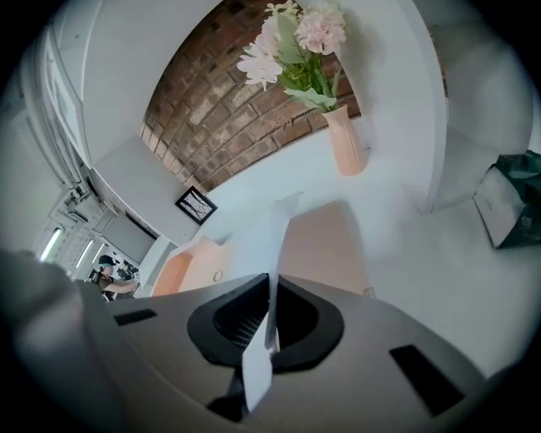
distance from the point at <260, 175> to the point at <303, 207> in cm? Number only.
20.7
What's the camera depth reading for the point at <352, 209> in cm? Number only.
18.2
Is it more than 100 cm from the camera to the point at <200, 221>?
no
the point at <176, 172> further than 30 cm from cam
yes
Which is further off, the point at <179, 193> or the point at <303, 207>?
point at <179, 193>
Which of these is closer to the viewer: the point at <363, 172> or the point at <260, 175>?
point at <363, 172>
